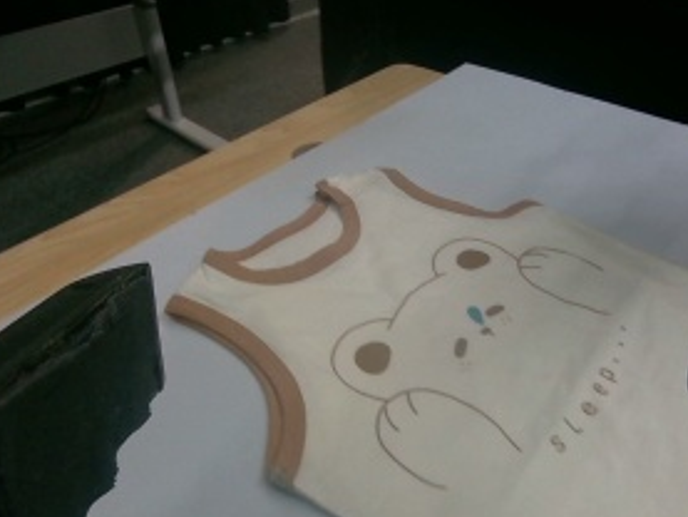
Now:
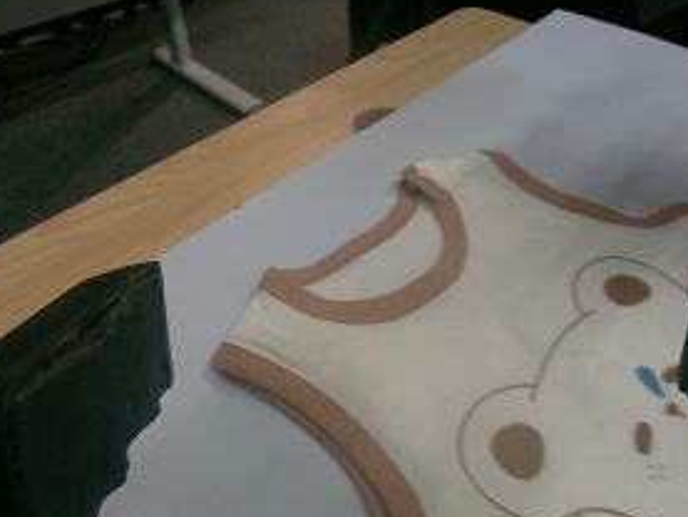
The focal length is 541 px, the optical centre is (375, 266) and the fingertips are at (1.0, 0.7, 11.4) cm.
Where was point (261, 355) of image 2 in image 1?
[199, 302]
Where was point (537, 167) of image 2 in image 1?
[424, 180]
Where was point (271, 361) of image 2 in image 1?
[206, 306]
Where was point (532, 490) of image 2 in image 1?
[378, 380]
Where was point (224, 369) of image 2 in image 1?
[173, 312]
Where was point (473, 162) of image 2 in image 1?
[372, 177]
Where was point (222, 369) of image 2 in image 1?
[172, 312]
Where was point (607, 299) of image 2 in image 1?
[456, 265]
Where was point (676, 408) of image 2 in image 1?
[489, 330]
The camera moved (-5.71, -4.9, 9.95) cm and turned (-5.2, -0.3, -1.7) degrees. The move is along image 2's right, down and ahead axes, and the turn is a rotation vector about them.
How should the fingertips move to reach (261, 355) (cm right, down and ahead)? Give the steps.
Match in image 1: (199, 302)
Lens distortion: small
Corrected for the turn = (199, 302) rotated by (5.2, 0.3, 1.7) degrees = (202, 248)
Parallax in y = 248 - 355 = -107 px
Pixels from centre = 248 - 266 = -18 px
Depth = (focal length · move down - pixels from centre · move ahead) / parallax = (541 · (-4.9) - (-18) · 9.95) / (-107) = (-2650.9 - (-179.1)) / (-107) = -2471.8 / (-107) = 23.1 cm
Right of the camera = (x - centre x) · depth / focal length = (261 - 375) · 23.1 / 541 = -4.9 cm
Down from the camera = (y - centre y) · depth / focal length = (355 - 266) · 23.1 / 541 = 3.8 cm
Offset = (right, down, depth) - fingertips = (-4.9, 3.8, 23.1) - (1.0, 0.7, 11.4) = (-5.9, 3.1, 11.7) cm
Would the fingertips close on that exact spot? no
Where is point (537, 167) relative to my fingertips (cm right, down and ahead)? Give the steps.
Match in image 1: (424, 180)
Lens distortion: small
Corrected for the turn = (424, 180) rotated by (5.2, 0.3, 1.7) degrees = (431, 130)
Parallax in x = 431 - 537 = -106 px
Pixels from centre = 431 - 375 = 56 px
Depth = (focal length · move right - pixels from centre · move ahead) / parallax = (541 · (-5.71) - 56 · 9.95) / (-106) = (-3089.11 - 557.2) / (-106) = -3646.31 / (-106) = 34.4 cm
Right of the camera = (x - centre x) · depth / focal length = (537 - 375) · 34.4 / 541 = 10.3 cm
Down from the camera = (y - centre y) · depth / focal length = (167 - 266) · 34.4 / 541 = -6.3 cm
Offset = (right, down, depth) - fingertips = (10.3, -6.3, 34.4) - (1.0, 0.7, 11.4) = (9.3, -7.0, 23.0) cm
Would the fingertips close on that exact spot? no
